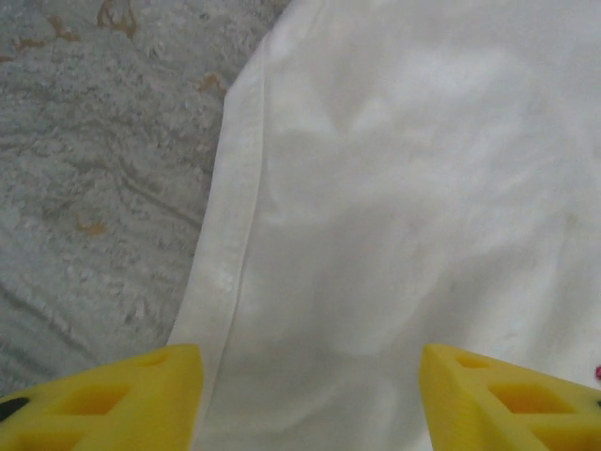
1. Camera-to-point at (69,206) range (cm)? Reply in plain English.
About 11.7 cm.
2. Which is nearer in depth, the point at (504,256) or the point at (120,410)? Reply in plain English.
The point at (120,410), by the look of it.
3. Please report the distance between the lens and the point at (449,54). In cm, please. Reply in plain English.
That's 14.1 cm.
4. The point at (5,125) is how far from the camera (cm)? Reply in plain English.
That's 11.8 cm.
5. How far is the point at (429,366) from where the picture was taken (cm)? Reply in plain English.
The camera is 8.7 cm from the point at (429,366).
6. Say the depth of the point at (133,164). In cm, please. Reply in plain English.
Roughly 12.1 cm from the viewpoint.
